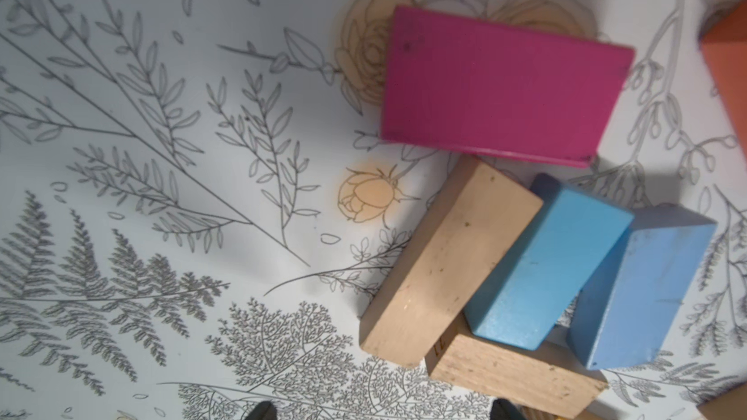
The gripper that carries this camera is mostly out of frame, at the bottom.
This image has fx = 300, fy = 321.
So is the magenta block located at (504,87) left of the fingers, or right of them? Right
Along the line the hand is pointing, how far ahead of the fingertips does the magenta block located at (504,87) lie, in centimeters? Around 2.2 cm
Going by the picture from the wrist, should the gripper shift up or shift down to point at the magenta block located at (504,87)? Up
